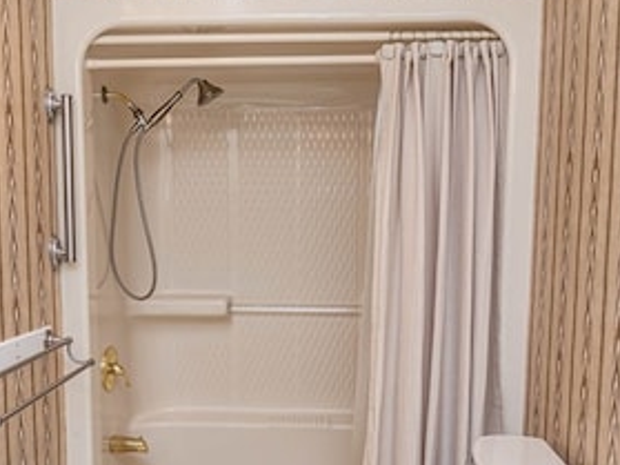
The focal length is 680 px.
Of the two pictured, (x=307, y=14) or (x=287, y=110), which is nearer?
(x=307, y=14)

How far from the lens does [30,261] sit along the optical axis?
1.89 meters

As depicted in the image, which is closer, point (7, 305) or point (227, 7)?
point (7, 305)

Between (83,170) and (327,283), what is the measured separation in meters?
1.25

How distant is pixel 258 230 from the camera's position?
3.04 metres

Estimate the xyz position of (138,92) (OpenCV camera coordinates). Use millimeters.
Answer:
(-727, -579, 2919)

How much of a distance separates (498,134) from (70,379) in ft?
4.90

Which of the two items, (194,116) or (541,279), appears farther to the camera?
(194,116)

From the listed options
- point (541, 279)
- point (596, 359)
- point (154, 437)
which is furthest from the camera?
point (154, 437)

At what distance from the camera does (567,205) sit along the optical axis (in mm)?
1825

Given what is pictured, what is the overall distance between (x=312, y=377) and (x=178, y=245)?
0.84 metres

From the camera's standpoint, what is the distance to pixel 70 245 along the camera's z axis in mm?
2084

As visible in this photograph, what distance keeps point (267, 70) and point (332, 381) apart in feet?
4.44

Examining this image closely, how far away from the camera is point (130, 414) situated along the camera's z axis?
113 inches

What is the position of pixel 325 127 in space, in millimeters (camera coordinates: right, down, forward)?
(61, -438, 3010)

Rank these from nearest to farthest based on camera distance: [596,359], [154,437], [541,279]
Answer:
1. [596,359]
2. [541,279]
3. [154,437]

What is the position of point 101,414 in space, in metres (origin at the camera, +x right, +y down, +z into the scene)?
(-0.78, 0.68, 2.46)

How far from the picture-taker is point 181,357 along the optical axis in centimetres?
303

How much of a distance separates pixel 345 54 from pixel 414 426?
1300 mm

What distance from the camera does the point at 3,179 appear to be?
173 centimetres

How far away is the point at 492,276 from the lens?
207 centimetres

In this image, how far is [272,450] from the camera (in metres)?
2.87

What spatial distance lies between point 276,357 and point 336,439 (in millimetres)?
452
